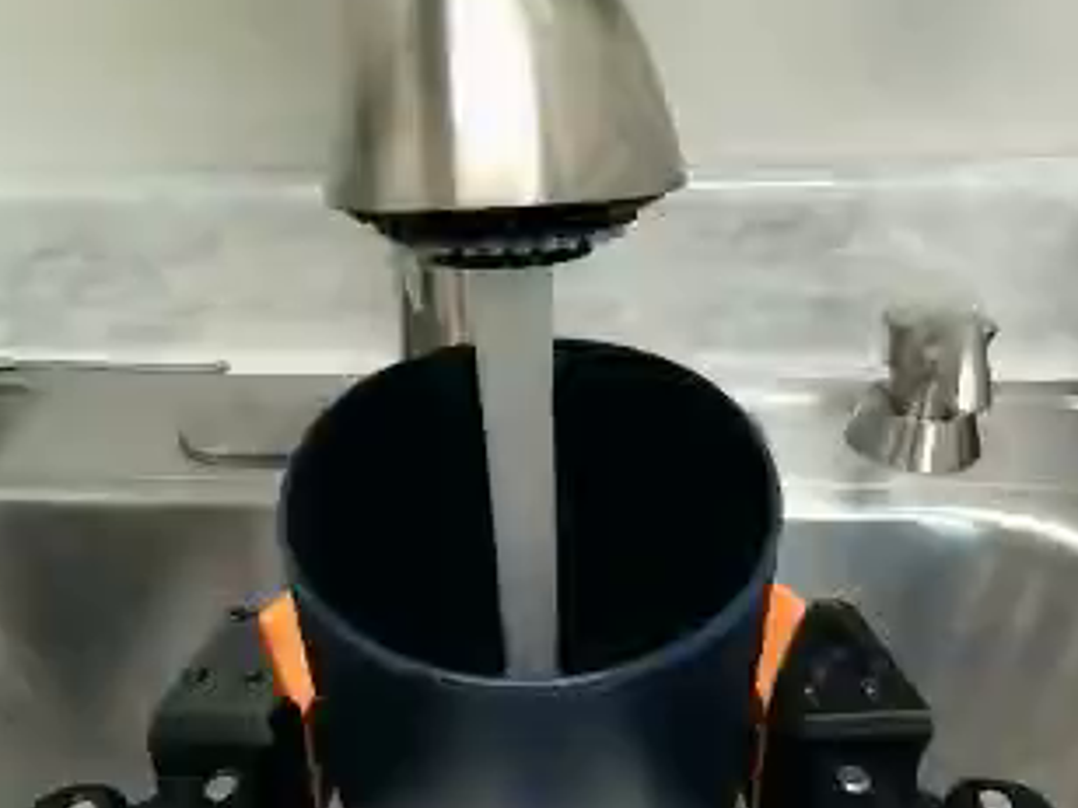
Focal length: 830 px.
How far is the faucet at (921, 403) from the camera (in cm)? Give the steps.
True size ≈ 6.6 cm
Endpoints: (907, 471), (942, 310)
Size in pixels = √((942 − 907)² + (471 − 310)²) = 165 px
Depth = focal length × true size / size in pixels = 830 × 6.6 / 165 = 33.2 cm
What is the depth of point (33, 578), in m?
0.366
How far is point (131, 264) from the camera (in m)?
0.436
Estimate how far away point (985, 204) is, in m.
0.391
